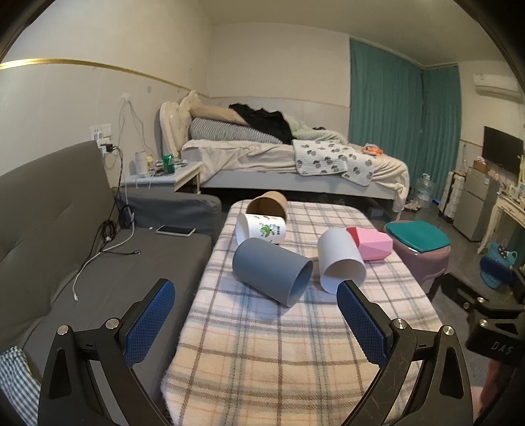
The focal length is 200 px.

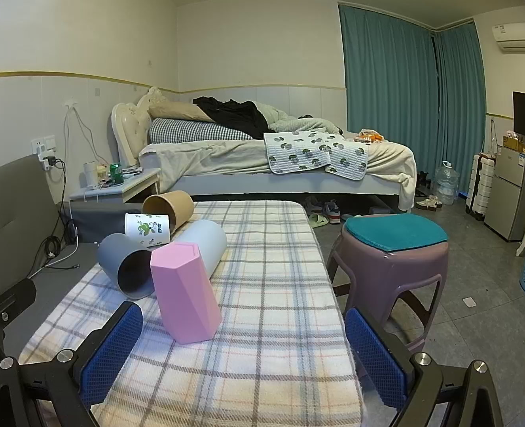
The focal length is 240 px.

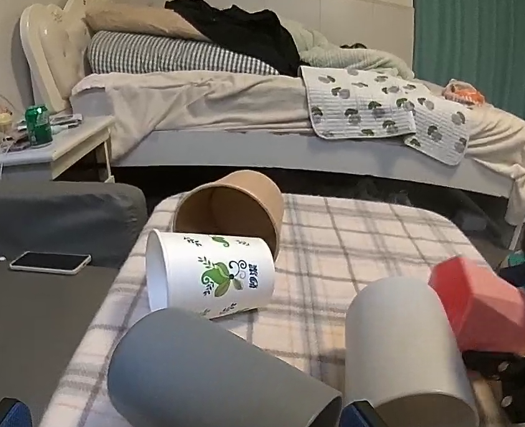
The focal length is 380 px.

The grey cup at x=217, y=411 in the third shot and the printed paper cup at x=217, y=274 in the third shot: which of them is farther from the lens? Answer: the printed paper cup
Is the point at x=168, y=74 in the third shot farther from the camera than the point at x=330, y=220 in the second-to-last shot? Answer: nope
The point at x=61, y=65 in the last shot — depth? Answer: 1.32 meters
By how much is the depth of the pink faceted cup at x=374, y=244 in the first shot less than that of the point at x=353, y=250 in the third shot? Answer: 0.07 meters
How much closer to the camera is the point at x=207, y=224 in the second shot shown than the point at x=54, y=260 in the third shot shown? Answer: 0.32 meters
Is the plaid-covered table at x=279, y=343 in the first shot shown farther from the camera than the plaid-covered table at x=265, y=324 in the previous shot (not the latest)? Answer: nope
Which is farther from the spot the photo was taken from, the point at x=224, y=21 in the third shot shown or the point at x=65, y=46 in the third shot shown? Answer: the point at x=224, y=21 in the third shot shown
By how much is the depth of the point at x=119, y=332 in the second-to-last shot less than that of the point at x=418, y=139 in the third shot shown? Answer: 1.31 meters
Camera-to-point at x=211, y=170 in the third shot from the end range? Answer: 1.49 meters
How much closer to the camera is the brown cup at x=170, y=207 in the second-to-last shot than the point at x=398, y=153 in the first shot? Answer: 2.19 meters
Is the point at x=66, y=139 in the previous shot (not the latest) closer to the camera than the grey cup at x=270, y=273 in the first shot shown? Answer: nope
